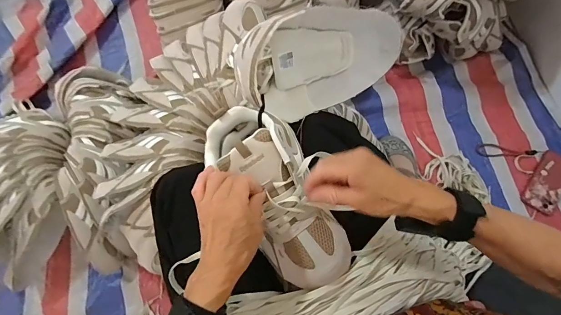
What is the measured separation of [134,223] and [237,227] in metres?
0.38

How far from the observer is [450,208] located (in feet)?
1.02

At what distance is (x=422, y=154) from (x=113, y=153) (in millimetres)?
701

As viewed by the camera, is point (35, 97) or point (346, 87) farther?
point (35, 97)

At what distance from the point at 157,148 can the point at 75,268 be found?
0.39 m

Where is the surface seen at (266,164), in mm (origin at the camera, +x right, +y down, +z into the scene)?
(-15, 8, 390)

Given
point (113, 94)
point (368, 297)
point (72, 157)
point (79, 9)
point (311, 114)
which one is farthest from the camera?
point (79, 9)

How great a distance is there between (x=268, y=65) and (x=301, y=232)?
0.874 feet

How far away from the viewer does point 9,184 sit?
2.347 feet

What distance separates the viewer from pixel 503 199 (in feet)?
2.47

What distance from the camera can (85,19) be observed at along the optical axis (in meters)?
0.98

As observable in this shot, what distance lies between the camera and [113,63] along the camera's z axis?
98.2 centimetres

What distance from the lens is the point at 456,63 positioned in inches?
34.23

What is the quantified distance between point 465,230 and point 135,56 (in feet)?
3.15

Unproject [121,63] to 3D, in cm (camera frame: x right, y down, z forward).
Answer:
(-44.8, -26.7, 98.2)

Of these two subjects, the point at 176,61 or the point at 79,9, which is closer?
the point at 176,61

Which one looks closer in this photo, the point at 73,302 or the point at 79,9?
the point at 73,302

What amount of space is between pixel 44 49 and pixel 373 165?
3.391ft

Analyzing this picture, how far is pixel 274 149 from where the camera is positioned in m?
0.39

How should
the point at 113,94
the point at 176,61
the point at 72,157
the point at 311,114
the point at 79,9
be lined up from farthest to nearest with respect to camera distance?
the point at 79,9, the point at 113,94, the point at 72,157, the point at 176,61, the point at 311,114

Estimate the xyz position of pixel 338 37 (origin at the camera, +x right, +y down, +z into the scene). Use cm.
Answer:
(9.1, -18.6, 50.9)

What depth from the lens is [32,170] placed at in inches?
28.64

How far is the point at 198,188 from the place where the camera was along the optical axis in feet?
1.23
